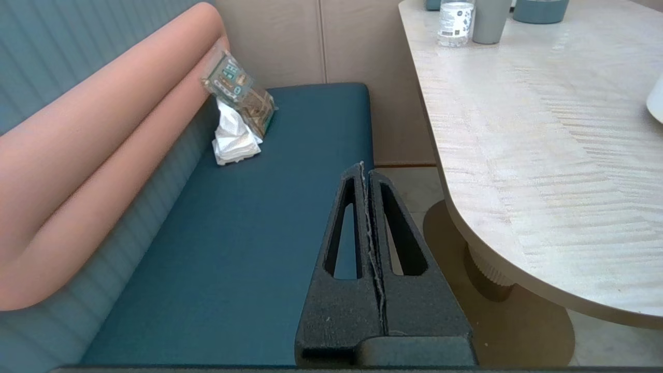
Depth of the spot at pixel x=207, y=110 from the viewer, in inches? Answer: 41.4
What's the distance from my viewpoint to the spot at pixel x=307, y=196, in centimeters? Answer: 84.8
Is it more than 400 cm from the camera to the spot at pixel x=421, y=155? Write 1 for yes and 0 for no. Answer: 0
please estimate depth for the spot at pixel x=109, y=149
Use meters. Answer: 0.598
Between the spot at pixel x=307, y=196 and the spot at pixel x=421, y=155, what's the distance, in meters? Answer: 0.950
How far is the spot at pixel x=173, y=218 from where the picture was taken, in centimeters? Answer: 82.3
